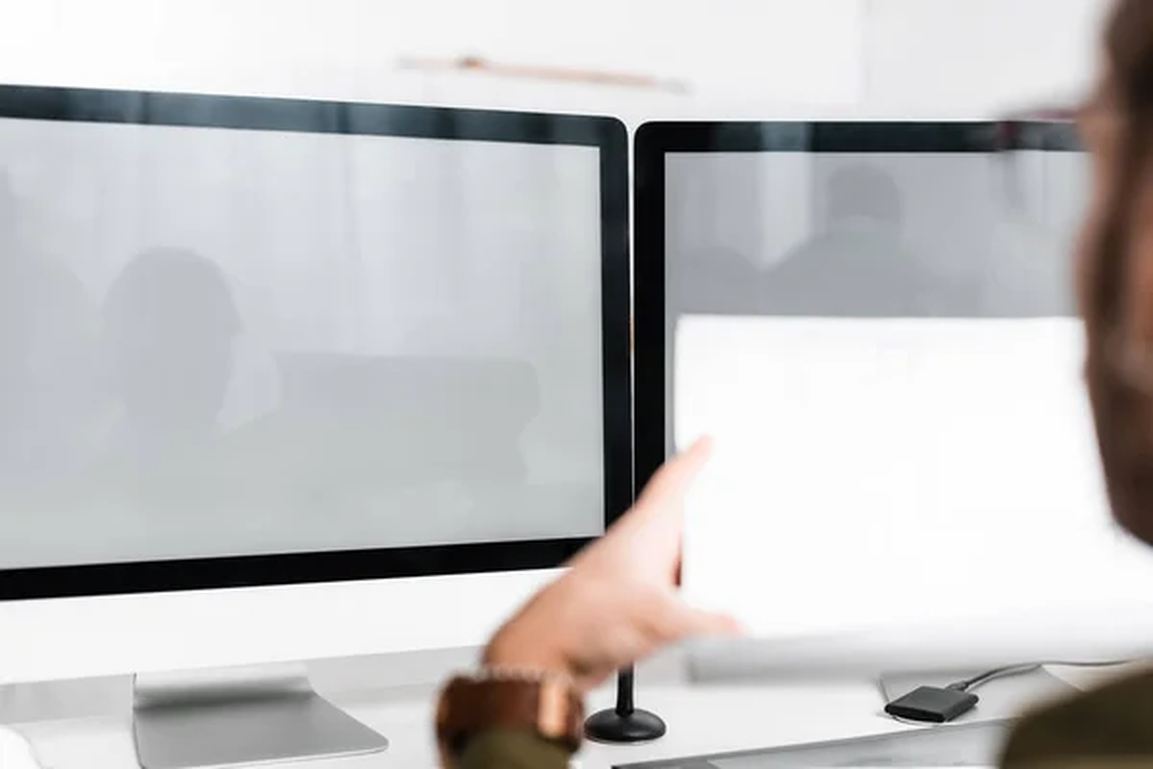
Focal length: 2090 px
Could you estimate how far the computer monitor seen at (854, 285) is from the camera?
around 1.76 m
